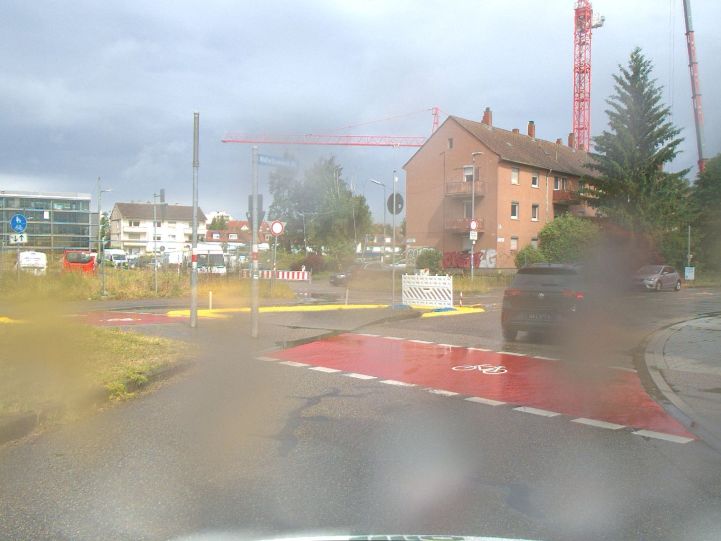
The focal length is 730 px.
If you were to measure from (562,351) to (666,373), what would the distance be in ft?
8.71

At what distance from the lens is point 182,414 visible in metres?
7.23

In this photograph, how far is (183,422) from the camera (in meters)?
6.77

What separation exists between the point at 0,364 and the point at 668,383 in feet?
27.9

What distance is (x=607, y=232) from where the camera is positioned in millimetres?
59347

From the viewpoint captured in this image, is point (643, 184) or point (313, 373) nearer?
point (313, 373)

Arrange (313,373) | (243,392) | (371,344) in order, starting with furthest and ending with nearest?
(371,344) > (313,373) > (243,392)

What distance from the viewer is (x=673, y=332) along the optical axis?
16.5 metres

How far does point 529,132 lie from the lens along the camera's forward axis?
70105 mm

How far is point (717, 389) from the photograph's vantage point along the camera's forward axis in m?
9.21

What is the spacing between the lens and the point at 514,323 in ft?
45.7

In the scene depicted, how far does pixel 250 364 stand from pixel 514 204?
171 ft

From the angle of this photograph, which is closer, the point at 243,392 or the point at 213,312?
the point at 243,392

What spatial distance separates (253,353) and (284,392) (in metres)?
3.62

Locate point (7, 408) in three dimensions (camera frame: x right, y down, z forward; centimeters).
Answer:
(-313, 117, 650)

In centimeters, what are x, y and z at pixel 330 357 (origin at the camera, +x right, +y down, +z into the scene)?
(-48, 134, 1181)

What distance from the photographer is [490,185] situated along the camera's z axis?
58.5 m

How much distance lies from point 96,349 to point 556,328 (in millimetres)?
8109

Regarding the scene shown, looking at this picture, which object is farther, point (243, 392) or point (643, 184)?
point (643, 184)

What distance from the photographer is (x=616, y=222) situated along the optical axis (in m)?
60.4

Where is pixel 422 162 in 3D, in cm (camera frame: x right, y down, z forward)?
(536, -897, 6309)

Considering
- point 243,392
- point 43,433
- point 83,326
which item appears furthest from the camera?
point 83,326

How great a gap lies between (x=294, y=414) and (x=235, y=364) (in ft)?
11.2
